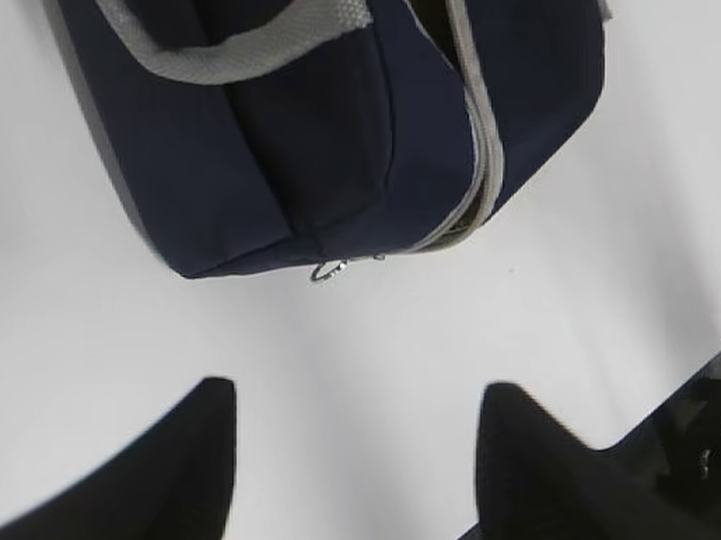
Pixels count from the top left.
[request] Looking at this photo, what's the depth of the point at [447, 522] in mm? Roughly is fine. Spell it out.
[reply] four hundred forty-five millimetres
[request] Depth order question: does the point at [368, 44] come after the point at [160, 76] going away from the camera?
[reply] no
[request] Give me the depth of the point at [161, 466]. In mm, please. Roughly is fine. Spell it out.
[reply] eighty-seven millimetres
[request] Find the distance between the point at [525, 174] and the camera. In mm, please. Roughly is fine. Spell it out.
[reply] two hundred seventy-six millimetres
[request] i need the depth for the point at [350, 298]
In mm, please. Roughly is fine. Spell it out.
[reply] four hundred twenty-three millimetres
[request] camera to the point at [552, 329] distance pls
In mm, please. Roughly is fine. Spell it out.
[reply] five hundred eleven millimetres
